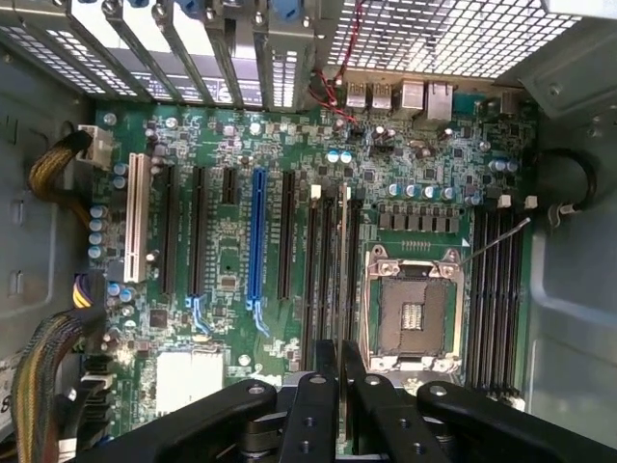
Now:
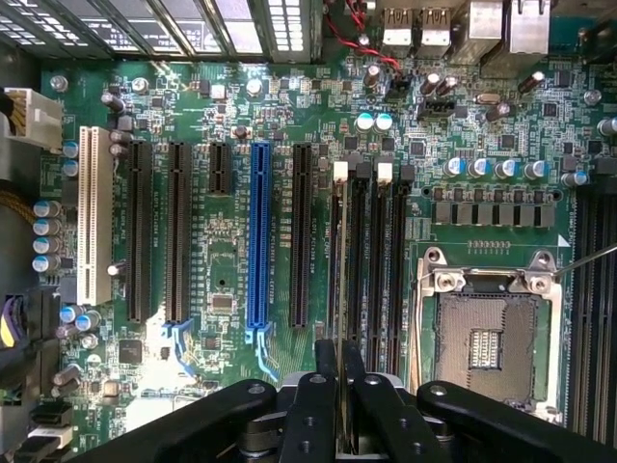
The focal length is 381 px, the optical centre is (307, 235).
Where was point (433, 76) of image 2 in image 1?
[379, 128]
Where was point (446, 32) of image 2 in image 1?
[389, 99]
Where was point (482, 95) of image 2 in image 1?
[413, 141]
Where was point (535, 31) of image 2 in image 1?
[443, 106]
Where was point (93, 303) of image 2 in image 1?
[135, 280]
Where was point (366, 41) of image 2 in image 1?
[335, 103]
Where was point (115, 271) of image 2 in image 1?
[152, 258]
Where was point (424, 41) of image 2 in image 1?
[374, 105]
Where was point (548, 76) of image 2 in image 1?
[456, 130]
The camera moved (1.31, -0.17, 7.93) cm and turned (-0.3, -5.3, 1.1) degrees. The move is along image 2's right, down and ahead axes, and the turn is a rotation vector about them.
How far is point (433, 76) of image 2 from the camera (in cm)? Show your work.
Match in image 1: (379, 128)
Lens distortion: small
Corrected for the turn = (379, 128) rotated by (0.3, 5.3, -1.1) degrees = (414, 122)
Parallax in y = 122 − 76 = 46 px
Pixels from centre = 122 − 235 = -113 px
Depth = (focal length × move down − pixels from centre × move ahead) / parallax = (381 × (-0.17) − (-113) × 7.93) / 46 = (-64.77 − (-896.09)) / 46 = 831.32 / 46 = 18.1 cm
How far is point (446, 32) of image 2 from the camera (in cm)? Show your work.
Match in image 1: (389, 99)
Lens distortion: small
Corrected for the turn = (389, 99) rotated by (0.3, 5.3, -1.1) degrees = (424, 91)
Parallax in y = 91 − 32 = 59 px
Pixels from centre = 91 − 235 = -144 px
Depth = (focal length × move down − pixels from centre × move ahead) / parallax = (381 × (-0.17) − (-144) × 7.93) / 59 = (-64.77 − (-1141.92)) / 59 = 1077.15 / 59 = 18.3 cm
